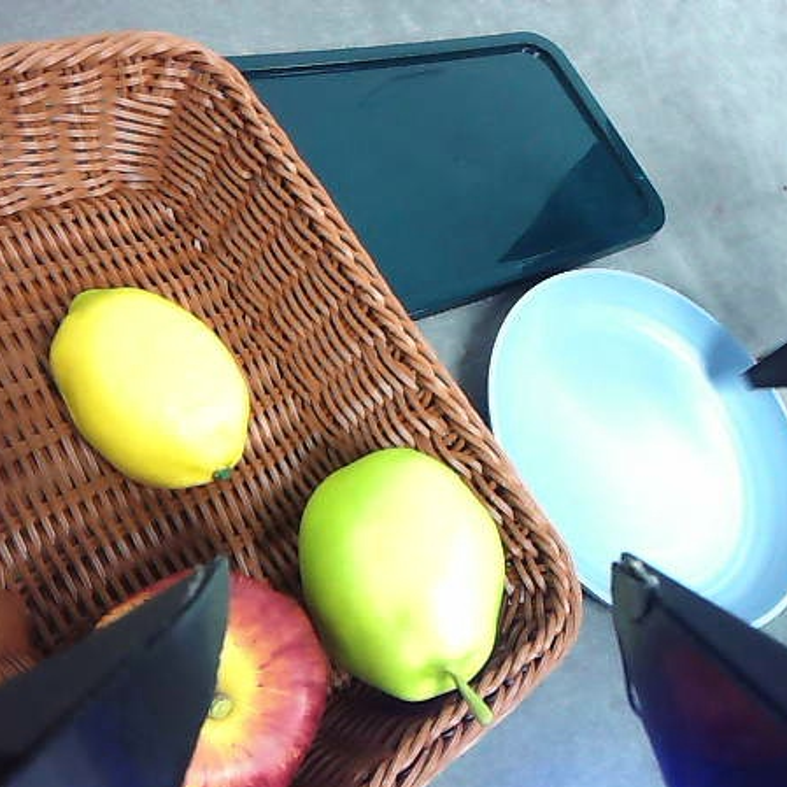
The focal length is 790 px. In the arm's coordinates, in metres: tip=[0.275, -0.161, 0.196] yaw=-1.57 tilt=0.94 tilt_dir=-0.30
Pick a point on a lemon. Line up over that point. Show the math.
Lemon: pixel (151, 388)
Where the gripper would land: (225, 742)
Gap right in the picture ~ -0.047 m
Gap up in the picture ~ 0.099 m
Picture right, in the arm's axes = (cos(yaw), sin(yaw)) = (cos(-1.57), sin(-1.57)) = (0.001, -1.000)
Picture up, in the arm's axes = (-sin(yaw), cos(yaw)) = (1.000, 0.001)
Move = gap right * picture right + gap up * picture up = -0.047 * (0.001, -1.000) + 0.099 * (1.000, 0.001) = (0.099, 0.047) m
Goal = tip + move = (0.275, -0.161) + (0.099, 0.047) = (0.374, -0.114) m
Length of the move = sqrt(0.099**2 + 0.047**2) = 0.110 m
Lined up before the move (within 0.02 m)? 0.110 >= 0.02, so no
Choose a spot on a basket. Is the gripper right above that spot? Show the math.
Basket: pixel (305, 263)
Where the gripper would land: (225, 742)
Gap right in the picture ~ 0.003 m
Gap up in the picture ~ 0.180 m
Picture right, in the arm's axes = (cos(yaw), sin(yaw)) = (cos(-1.57), sin(-1.57)) = (0.001, -1.000)
Picture up, in the arm's axes = (-sin(yaw), cos(yaw)) = (1.000, 0.001)
Move = gap right * picture right + gap up * picture up = 0.003 * (0.001, -1.000) + 0.180 * (1.000, 0.001) = (0.180, -0.003) m
Goal = tip + move = (0.275, -0.161) + (0.180, -0.003) = (0.455, -0.164) m
Length of the move = sqrt(0.180**2 + (-0.003)**2) = 0.180 m
Lined up (within 0.02 m)? 0.180 >= 0.02, so no
